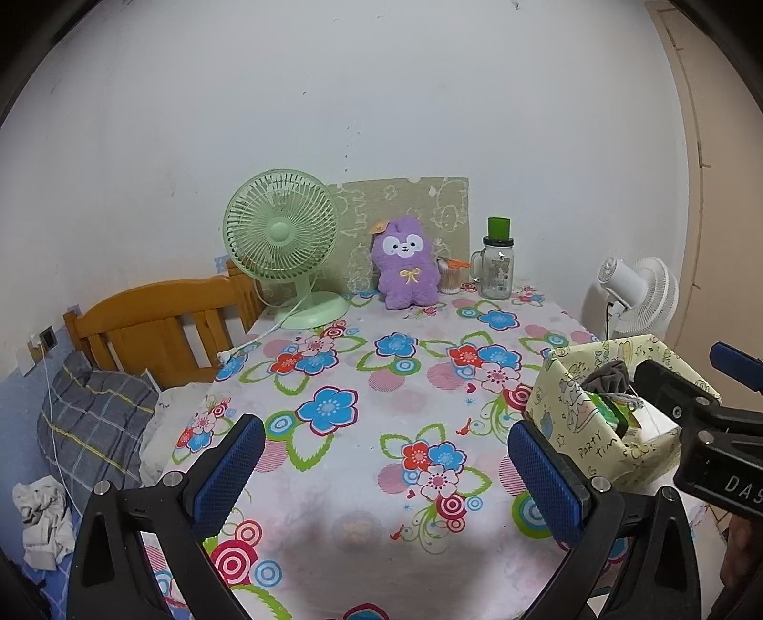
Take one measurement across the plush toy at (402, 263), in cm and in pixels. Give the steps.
Real span ≈ 13.6 cm
Edge pixels: (377, 268), (435, 257)
Apparent span = √((435 − 377)² + (268 − 257)²) = 59 px
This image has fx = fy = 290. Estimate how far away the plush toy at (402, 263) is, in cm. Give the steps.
Depth = focal length × real span ÷ apparent span = 290 × 13.6 ÷ 59 = 66.8 cm
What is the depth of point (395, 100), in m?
0.554
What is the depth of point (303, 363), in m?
0.484
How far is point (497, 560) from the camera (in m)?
0.181
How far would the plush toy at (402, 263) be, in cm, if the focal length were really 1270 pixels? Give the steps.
Depth = focal length × real span ÷ apparent span = 1270 × 13.6 ÷ 59 = 292.7 cm
